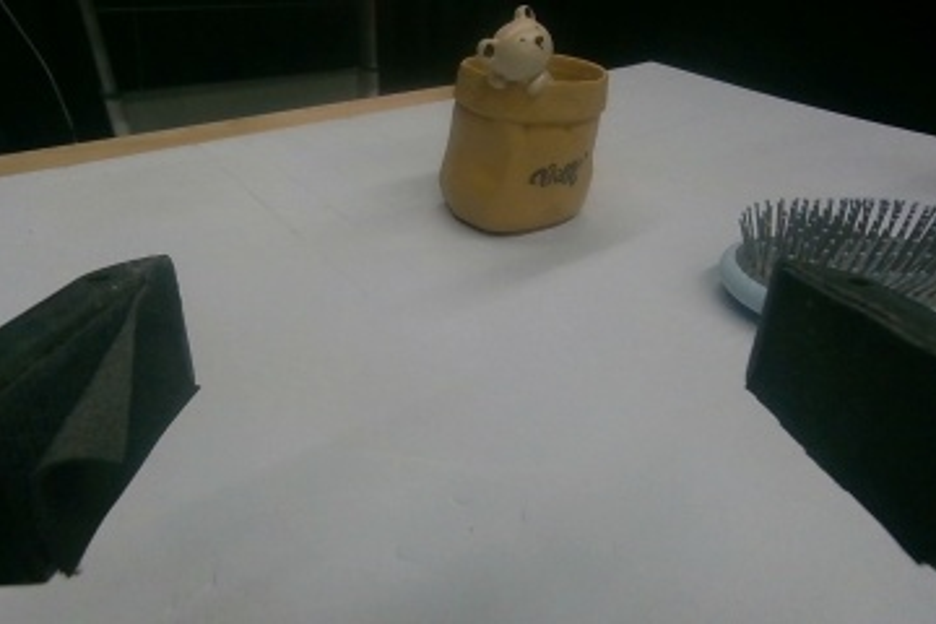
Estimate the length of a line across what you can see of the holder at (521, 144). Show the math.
Actual size ≈ 7.4 cm
Edge pixels: (453, 108), (595, 137)
Size in the image = √((595 - 453)² + (137 - 108)²) = 145 px
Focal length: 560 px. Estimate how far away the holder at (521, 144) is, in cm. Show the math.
Depth = focal length · actual size / size in the image = 560 · 7.4 / 145 = 28.6 cm
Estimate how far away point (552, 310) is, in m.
0.247
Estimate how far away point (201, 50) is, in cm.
152.3
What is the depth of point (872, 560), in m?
0.156
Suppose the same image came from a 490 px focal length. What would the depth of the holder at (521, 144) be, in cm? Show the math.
Depth = focal length · actual size / size in the image = 490 · 7.4 / 145 = 25.0 cm
